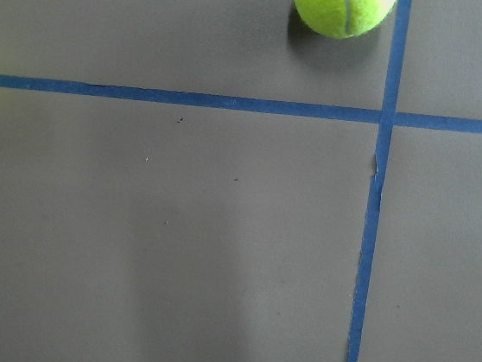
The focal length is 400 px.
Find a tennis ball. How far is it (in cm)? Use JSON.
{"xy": [340, 8], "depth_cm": 24.9}
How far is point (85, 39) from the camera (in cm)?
32.1
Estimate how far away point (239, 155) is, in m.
0.319
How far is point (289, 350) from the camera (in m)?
0.332
